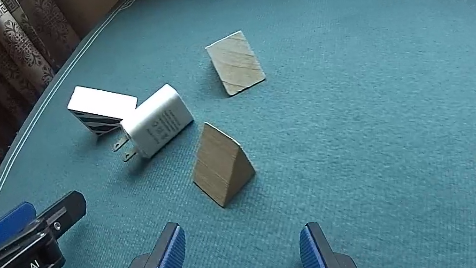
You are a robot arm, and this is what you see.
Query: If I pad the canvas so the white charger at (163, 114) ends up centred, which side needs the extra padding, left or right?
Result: Left.
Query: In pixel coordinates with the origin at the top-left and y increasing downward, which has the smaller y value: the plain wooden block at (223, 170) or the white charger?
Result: The white charger.
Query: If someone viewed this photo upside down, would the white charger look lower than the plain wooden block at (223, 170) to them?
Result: Yes.
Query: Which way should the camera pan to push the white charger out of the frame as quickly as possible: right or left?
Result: Right.
